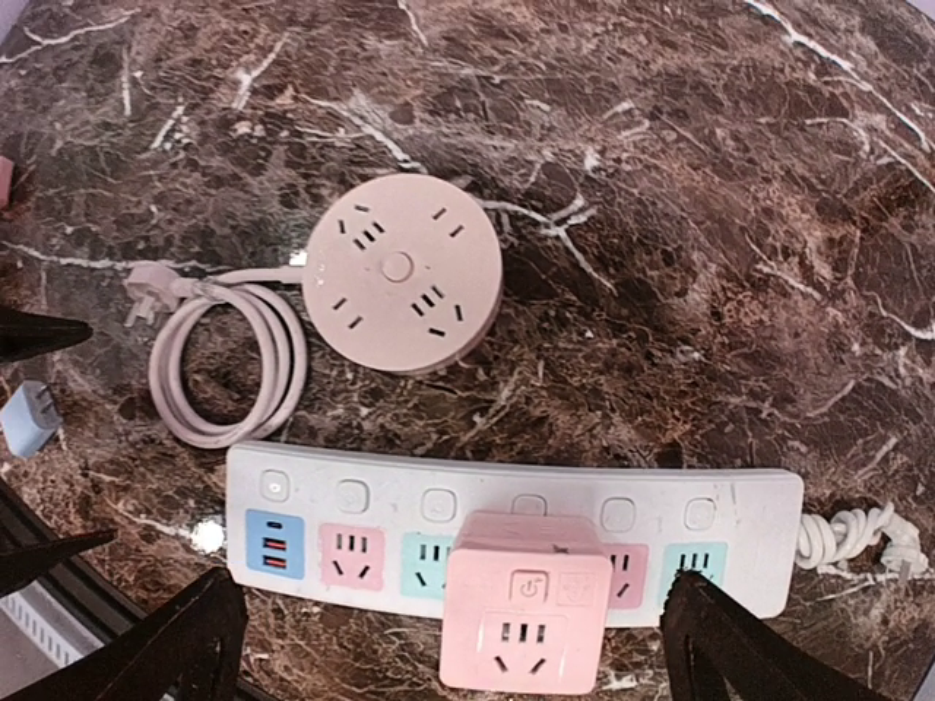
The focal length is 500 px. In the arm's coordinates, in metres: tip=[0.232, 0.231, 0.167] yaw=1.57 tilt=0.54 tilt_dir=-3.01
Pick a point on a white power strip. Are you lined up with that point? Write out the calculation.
White power strip: pixel (482, 504)
Spot straight below the gripper: (480, 490)
Gap right in the image ≈ 0.001 m
Gap up in the image ≈ -0.006 m
Image right, in the arm's axes = (cos(yaw), sin(yaw)) = (cos(1.57), sin(1.57)) = (0.001, 1.000)
Image up, in the arm's axes = (-sin(yaw), cos(yaw)) = (-1.000, 0.001)
Move = gap right × image right + gap up × image up = 0.001 × (0.001, 1.000) + (-0.006) × (-1.000, 0.001) = (0.006, 0.001) m
New position = tip + move = (0.232, 0.231) + (0.006, 0.001) = (0.238, 0.232) m
Length of the move = √(0.006² + 0.001²) = 0.006 m
Lined up (within 0.02 m)? 0.006 < 0.02, so yes
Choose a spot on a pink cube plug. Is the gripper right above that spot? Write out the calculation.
Pink cube plug: pixel (523, 621)
Spot straight below the gripper: (480, 490)
Gap right in the image ≈ 0.018 m
Gap up in the image ≈ -0.038 m
Image right, in the arm's axes = (cos(yaw), sin(yaw)) = (cos(1.57), sin(1.57)) = (0.001, 1.000)
Image up, in the arm's axes = (-sin(yaw), cos(yaw)) = (-1.000, 0.001)
Move = gap right × image right + gap up × image up = 0.018 × (0.001, 1.000) + (-0.038) × (-1.000, 0.001) = (0.038, 0.018) m
New position = tip + move = (0.232, 0.231) + (0.038, 0.018) = (0.270, 0.249) m
Length of the move = √(0.038² + 0.018²) = 0.042 m
Lined up (within 0.02 m)? 0.042 ≥ 0.02, so no
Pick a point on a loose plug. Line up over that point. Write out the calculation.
Loose plug: pixel (143, 282)
Spot straight below the gripper: (480, 490)
Gap right in the image ≈ -0.190 m
Gap up in the image ≈ 0.107 m
Image right, in the arm's axes = (cos(yaw), sin(yaw)) = (cos(1.57), sin(1.57)) = (0.001, 1.000)
Image up, in the arm's axes = (-sin(yaw), cos(yaw)) = (-1.000, 0.001)
Move = gap right × image right + gap up × image up = -0.190 × (0.001, 1.000) + 0.107 × (-1.000, 0.001) = (-0.107, -0.190) m
New position = tip + move = (0.232, 0.231) + (-0.107, -0.190) = (0.125, 0.041) m
Length of the move = √((-0.107)² + (-0.190)²) = 0.218 m
Lined up before moving (within 0.02 m)? 0.218 ≥ 0.02, so no
